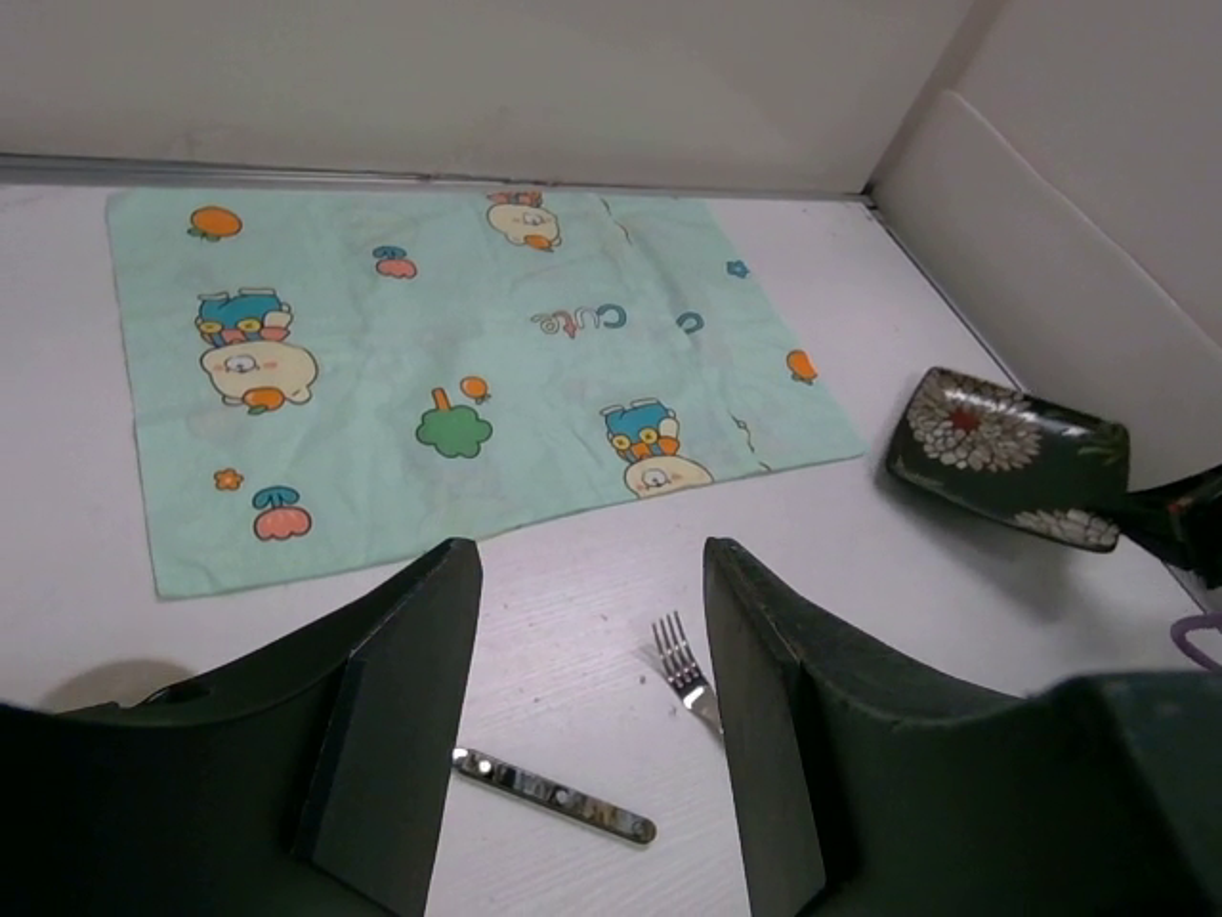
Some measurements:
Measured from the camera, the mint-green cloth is 54 cm away.
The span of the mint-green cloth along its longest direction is 55 cm.
